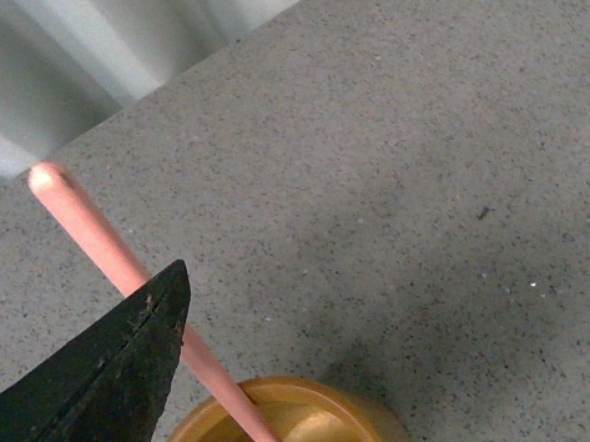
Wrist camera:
Could you tell me the side and height adjustment to line the gripper up with the pink chopstick located at (54, 184)? Answer: left 0.068 m, up 0.014 m
how far ahead along the gripper direction is the pink chopstick located at (54, 184) Answer: 0.012 m
